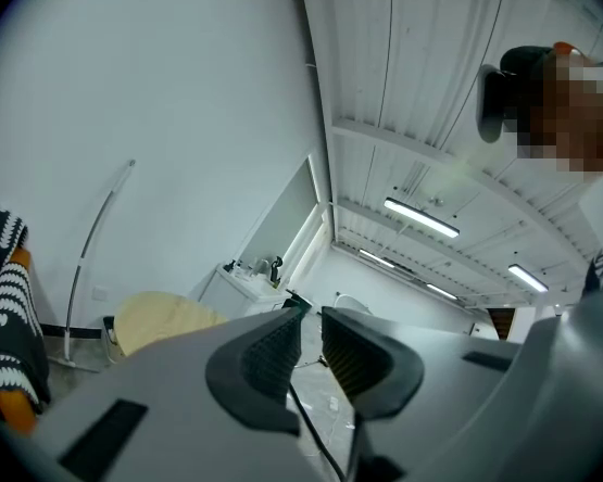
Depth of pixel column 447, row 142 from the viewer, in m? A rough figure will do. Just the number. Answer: 1.00
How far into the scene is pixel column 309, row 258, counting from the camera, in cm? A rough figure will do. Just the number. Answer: 378
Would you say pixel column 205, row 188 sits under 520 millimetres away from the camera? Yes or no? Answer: no
